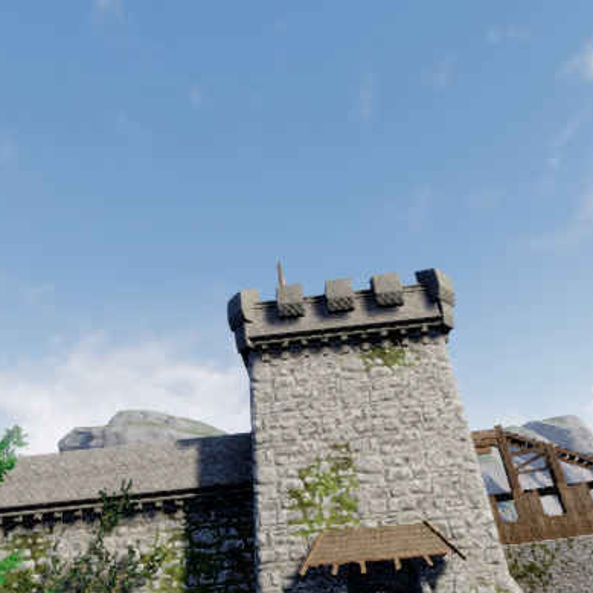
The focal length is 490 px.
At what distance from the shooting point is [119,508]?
23018mm

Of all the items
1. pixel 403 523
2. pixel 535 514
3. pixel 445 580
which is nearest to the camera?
pixel 445 580

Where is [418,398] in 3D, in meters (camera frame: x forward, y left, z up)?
(22.45, -5.72, -4.97)

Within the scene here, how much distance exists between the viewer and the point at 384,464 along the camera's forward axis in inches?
819

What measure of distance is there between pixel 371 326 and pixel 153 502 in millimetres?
13781

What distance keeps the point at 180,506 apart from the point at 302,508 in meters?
6.80

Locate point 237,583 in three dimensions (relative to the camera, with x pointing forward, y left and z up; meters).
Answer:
(21.09, 2.66, -13.10)

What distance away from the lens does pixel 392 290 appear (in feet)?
81.9

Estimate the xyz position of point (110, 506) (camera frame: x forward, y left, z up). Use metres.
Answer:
(23.25, 9.10, -10.52)

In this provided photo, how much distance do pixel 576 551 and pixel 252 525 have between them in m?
14.1

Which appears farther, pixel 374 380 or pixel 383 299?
pixel 383 299

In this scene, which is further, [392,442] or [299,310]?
[299,310]

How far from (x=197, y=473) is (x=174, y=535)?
3.00 m

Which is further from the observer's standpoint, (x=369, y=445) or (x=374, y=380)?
(x=374, y=380)

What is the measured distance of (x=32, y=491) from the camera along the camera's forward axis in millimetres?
23820

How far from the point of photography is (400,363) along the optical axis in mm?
23602

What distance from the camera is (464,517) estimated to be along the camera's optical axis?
1927cm

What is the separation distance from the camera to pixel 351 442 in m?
21.5

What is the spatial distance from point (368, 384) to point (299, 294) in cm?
582

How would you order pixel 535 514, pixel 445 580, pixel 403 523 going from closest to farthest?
pixel 445 580
pixel 403 523
pixel 535 514

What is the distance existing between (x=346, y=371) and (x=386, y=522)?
23.3 ft

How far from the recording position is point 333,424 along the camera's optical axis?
868 inches

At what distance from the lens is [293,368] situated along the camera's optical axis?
23924 mm
